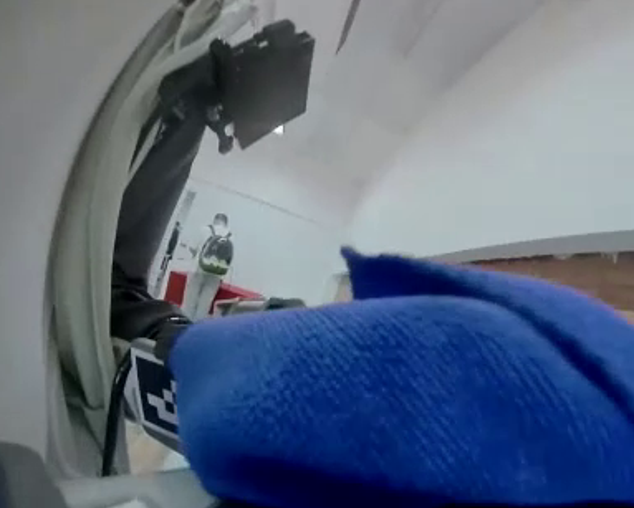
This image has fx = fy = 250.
[request] Report the depth value at the spot at (451,134). (in centimeters) Roughly is fine.
[reply] I'd say 143cm.
[request] Estimate the camera's range to the spot at (472,161). (in centimeters) Roughly is fine.
[reply] Somewhere near 105cm.
[request] For this image, is the spot at (361,116) less than 200cm away from the camera? Write 1 for yes and 0 for no.
[reply] 0
[request] What depth does the camera see the spot at (326,123) at? (in centimeters) Roughly is fine.
[reply] The spot at (326,123) sits about 330cm away.
[request] At what distance from the camera does the spot at (232,207) appear? (in centimeters) Roughly is fine.
[reply] Approximately 413cm.
[request] Which of these is closer to the viewer: the spot at (487,249) or the spot at (477,159)?
[reply] Looks like the spot at (487,249).
[request] distance the spot at (326,123) and the spot at (487,249)
(in centimeters) Roughly is fine.
[reply] Somewhere around 310cm.
